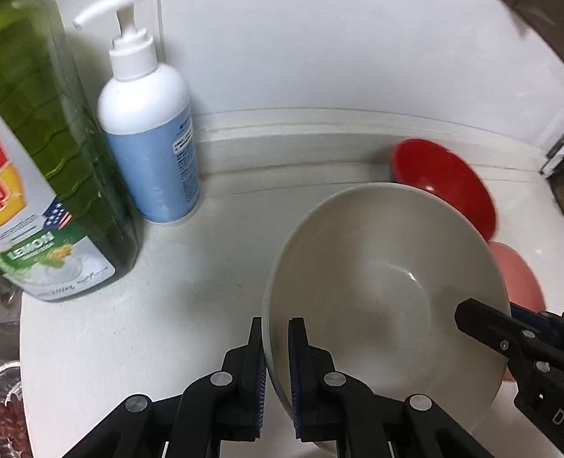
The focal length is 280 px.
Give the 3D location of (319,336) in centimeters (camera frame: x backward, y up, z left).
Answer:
(-13.9, -5.6, -2.0)

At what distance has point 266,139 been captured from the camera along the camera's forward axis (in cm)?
24.4

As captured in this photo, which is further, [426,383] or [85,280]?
[85,280]

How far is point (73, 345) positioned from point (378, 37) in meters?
0.349

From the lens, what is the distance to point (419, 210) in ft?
0.447

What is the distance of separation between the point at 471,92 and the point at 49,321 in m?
0.489

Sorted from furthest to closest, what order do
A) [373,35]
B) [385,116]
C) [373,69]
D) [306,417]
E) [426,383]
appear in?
1. [385,116]
2. [373,69]
3. [373,35]
4. [426,383]
5. [306,417]

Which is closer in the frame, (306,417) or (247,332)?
(306,417)

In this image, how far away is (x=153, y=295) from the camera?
0.191m

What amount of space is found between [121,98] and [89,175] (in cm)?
4.5

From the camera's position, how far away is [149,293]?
192 mm

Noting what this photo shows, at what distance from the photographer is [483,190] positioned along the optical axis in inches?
8.85

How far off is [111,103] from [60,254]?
9.2 centimetres

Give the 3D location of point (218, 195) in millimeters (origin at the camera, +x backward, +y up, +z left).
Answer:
(-248, 31, 57)

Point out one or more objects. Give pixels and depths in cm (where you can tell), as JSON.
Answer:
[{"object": "pink bowl", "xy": [516, 274], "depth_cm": 20.1}, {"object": "small dish", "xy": [7, 418]}, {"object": "red bowl", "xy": [448, 183], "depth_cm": 25.1}, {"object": "pale counter", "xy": [172, 292], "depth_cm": 19.5}, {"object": "green dish soap bottle", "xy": [23, 152]}, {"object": "white bowl", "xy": [385, 301], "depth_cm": 15.3}]

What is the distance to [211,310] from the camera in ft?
0.630

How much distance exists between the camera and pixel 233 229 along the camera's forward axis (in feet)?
0.760

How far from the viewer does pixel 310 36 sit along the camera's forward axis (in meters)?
0.176
